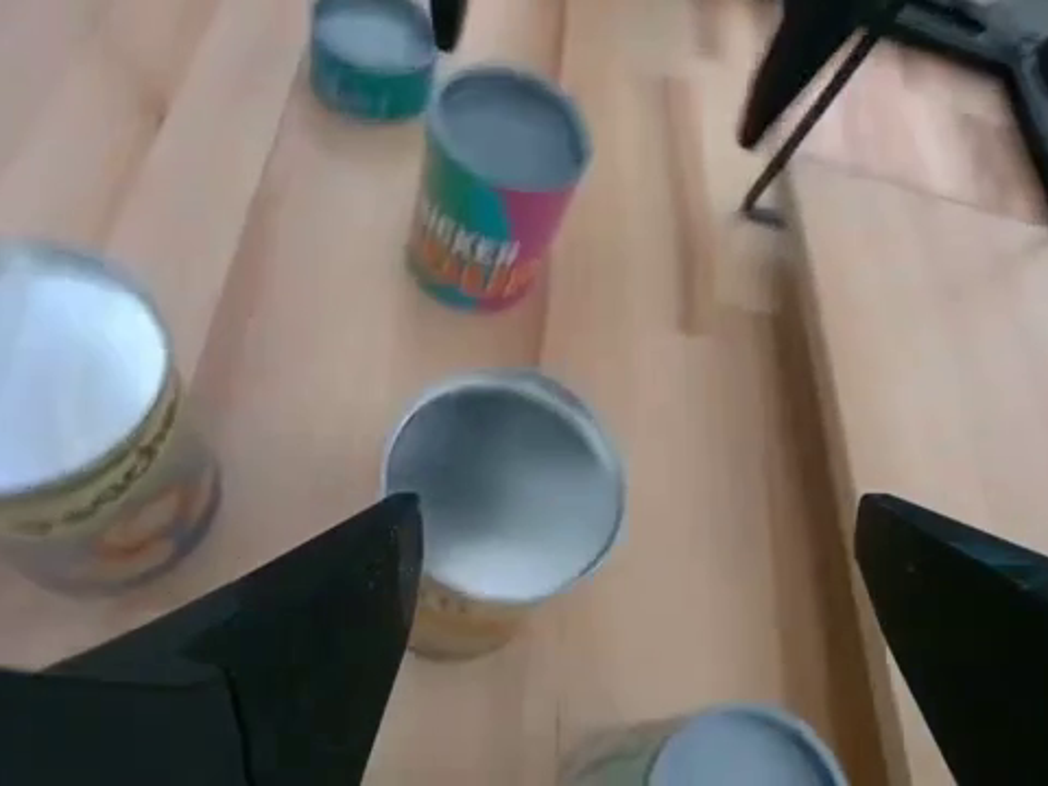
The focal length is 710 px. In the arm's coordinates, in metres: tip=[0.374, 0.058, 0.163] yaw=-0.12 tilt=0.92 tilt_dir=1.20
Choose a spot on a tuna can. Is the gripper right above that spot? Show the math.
Tuna can: at (49, 448)
Spot straight below the gripper: (463, 677)
Offset right in the picture: about -0.112 m
Offset up in the picture: about 0.029 m
Picture right, in the arm's axes = (cos(yaw), sin(yaw)) = (cos(-0.12), sin(-0.12)) = (0.993, -0.120)
Picture up, in the arm's axes = (-sin(yaw), cos(yaw)) = (0.120, 0.993)
Move = offset right * picture right + offset up * picture up = -0.112 * (0.993, -0.120) + 0.029 * (0.120, 0.993) = (-0.108, 0.042) m
New position = tip + move = (0.374, 0.058) + (-0.108, 0.042) = (0.266, 0.100) m
Distance to move = sqrt((-0.108)^2 + 0.042^2) = 0.116 m
Lined up (within 0.02 m)? 0.116 >= 0.02, so no
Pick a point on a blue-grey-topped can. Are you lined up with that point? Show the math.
Blue-grey-topped can: at (374, 53)
Spot straight below the gripper: (463, 677)
Offset right in the picture: about -0.075 m
Offset up in the picture: about 0.278 m
Picture right, in the arm's axes = (cos(yaw), sin(yaw)) = (cos(-0.12), sin(-0.12)) = (0.993, -0.120)
Picture up, in the arm's axes = (-sin(yaw), cos(yaw)) = (0.120, 0.993)
Move = offset right * picture right + offset up * picture up = -0.075 * (0.993, -0.120) + 0.278 * (0.120, 0.993) = (-0.041, 0.285) m
New position = tip + move = (0.374, 0.058) + (-0.041, 0.285) = (0.333, 0.343) m
Distance to move = sqrt((-0.041)^2 + 0.285^2) = 0.288 m
Lined up (within 0.02 m)? 0.288 >= 0.02, so no
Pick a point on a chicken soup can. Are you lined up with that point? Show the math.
Chicken soup can: at (505, 138)
Spot straight below the gripper: (463, 677)
Offset right in the picture: about -0.014 m (measured in the arm's xy plane; from this camera angle, the point appears right of the landing spot)
Offset up in the picture: about 0.187 m
Picture right, in the arm's axes = (cos(yaw), sin(yaw)) = (cos(-0.12), sin(-0.12)) = (0.993, -0.120)
Picture up, in the arm's axes = (-sin(yaw), cos(yaw)) = (0.120, 0.993)
Move = offset right * picture right + offset up * picture up = -0.014 * (0.993, -0.120) + 0.187 * (0.120, 0.993) = (0.009, 0.187) m
New position = tip + move = (0.374, 0.058) + (0.009, 0.187) = (0.383, 0.245) m
Distance to move = sqrt(0.009^2 + 0.187^2) = 0.187 m
Lined up (within 0.02 m)? 0.187 >= 0.02, so no
